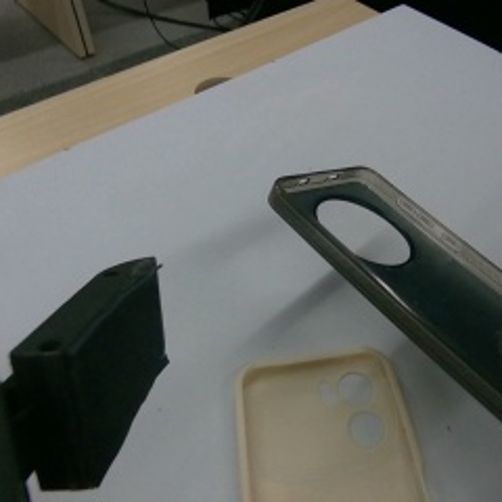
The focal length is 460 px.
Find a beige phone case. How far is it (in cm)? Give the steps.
Position in the image: (325, 434)
Endpoints: (240, 435), (409, 424)
Size in pixels = √((409 − 240)² + (435 − 424)²) = 169 px
True size ≈ 8.4 cm
Distance = focal length × true size ÷ size in pixels = 460 × 8.4 ÷ 169 = 22.9 cm
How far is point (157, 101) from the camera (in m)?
0.403
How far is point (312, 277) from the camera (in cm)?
27.9
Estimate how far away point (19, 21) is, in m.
1.640
